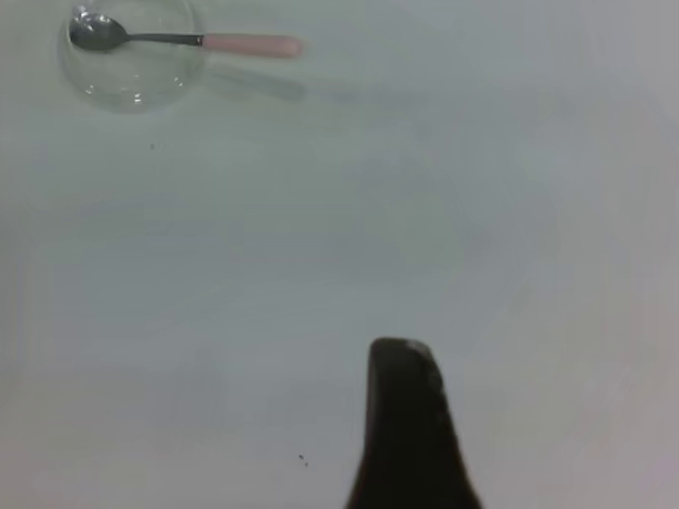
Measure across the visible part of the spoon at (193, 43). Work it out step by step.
Real span ≈ 13.2 cm
Edge pixels: (70, 29), (295, 56)
Apparent span = √((295 − 70)² + (56 − 29)²) = 227 px
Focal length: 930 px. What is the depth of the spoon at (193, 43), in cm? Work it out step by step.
Depth = focal length × real span ÷ apparent span = 930 × 13.2 ÷ 227 = 54.1 cm
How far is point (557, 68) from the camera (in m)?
0.529
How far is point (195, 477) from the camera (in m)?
0.430
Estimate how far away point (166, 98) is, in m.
0.524
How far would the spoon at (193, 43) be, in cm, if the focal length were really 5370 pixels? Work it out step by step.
Depth = focal length × real span ÷ apparent span = 5370 × 13.2 ÷ 227 = 312.3 cm
